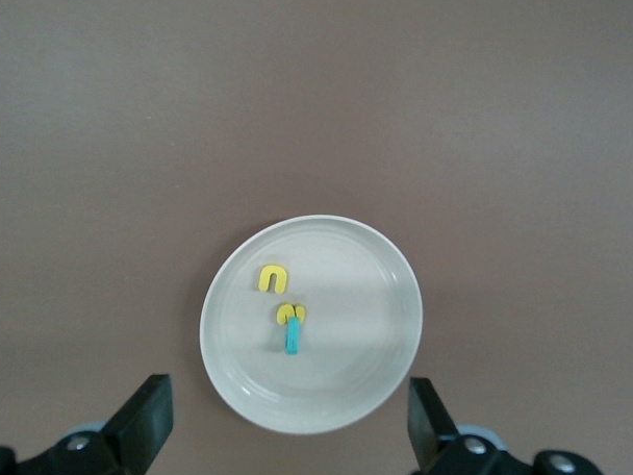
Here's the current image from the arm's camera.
1. Give me the range from the camera to the teal letter at <293, 340>. A rough figure will do.
about 35 centimeters
2. How far is the surface at <350, 370> from me, looking through this camera? A rough figure will do.
about 38 centimeters
3. how far away is the beige plate at <351, 268> from the camera in this shot
A rough figure will do.
about 37 centimeters
4. Next: the surface at <600, 163> or the surface at <263, 121>, which is closer to the camera?
the surface at <263, 121>
5. From the camera, how far is the surface at <224, 446>? A rough figure will do.
about 37 centimeters
